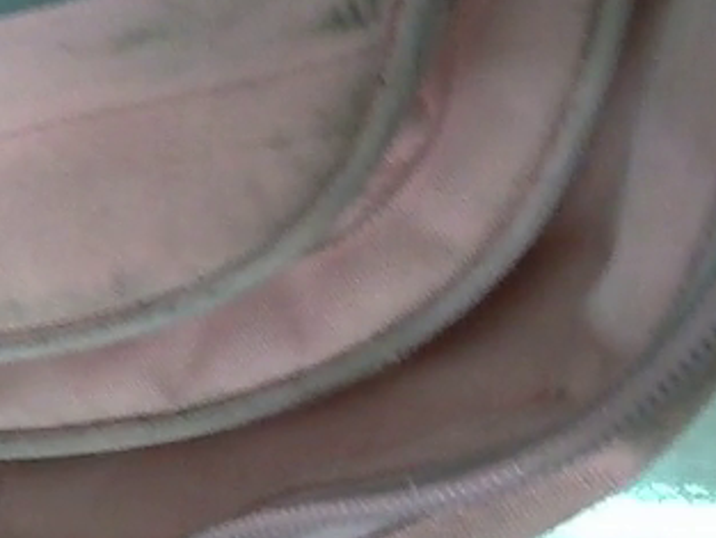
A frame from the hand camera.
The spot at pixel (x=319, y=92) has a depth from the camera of 116 mm.
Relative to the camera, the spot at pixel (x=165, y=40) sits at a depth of 118 mm.
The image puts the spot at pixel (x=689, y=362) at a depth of 103 mm.
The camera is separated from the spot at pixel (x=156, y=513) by 157 mm.
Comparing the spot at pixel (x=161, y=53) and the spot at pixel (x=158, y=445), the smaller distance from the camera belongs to the spot at pixel (x=161, y=53).
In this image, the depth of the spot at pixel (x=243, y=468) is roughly 150 mm.
